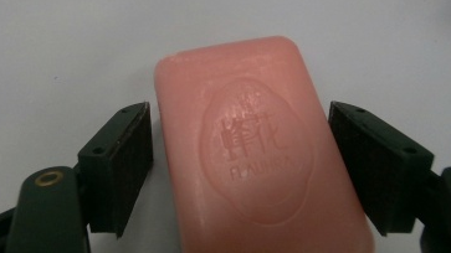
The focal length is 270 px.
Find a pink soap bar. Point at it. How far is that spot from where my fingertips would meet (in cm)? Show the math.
Where the fingertips would meet: at (234, 119), depth ≈ 11.2 cm
Pink soap bar: at (265, 195), depth ≈ 7.3 cm
Forward = object depth − fingertip depth = 7.3 − 11.2 = -3.9 cm
Right of the fingertips ≈ 0.5 cm
Down from the fingertips ≈ 1.8 cm
Total distance = √(forward² + right² + down²) = √((-3.9)² + 0.5² + 1.8²) = 4.3 cm
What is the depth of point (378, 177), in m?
0.067
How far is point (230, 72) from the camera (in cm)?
8.7
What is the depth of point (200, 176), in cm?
7.5
